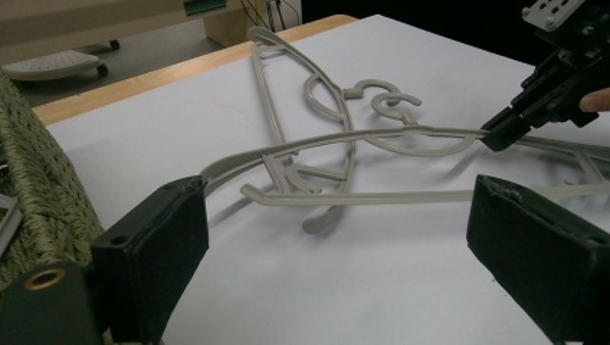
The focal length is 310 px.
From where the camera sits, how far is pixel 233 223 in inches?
10.55

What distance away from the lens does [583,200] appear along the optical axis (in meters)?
0.29

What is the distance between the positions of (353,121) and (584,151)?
0.24 meters

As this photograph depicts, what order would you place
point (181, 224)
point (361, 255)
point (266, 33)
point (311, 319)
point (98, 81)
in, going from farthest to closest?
point (98, 81)
point (266, 33)
point (361, 255)
point (311, 319)
point (181, 224)

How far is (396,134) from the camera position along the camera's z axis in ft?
1.06

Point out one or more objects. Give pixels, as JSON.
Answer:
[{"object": "hangers", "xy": [324, 143]}]

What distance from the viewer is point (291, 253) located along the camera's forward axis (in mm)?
248

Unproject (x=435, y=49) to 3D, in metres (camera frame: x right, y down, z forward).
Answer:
(0.224, -0.213, 0.537)

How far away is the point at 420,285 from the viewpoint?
231mm

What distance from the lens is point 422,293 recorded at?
0.23 meters

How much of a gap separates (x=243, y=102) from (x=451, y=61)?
34.4 cm

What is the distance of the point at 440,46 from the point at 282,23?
1.48 meters

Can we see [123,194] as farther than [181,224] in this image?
Yes

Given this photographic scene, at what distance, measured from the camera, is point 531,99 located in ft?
0.99

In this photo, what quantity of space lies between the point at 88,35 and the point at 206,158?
1242 mm

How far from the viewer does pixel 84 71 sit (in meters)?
1.55

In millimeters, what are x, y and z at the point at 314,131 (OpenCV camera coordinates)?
(10, -48, 363)

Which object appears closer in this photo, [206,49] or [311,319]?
[311,319]
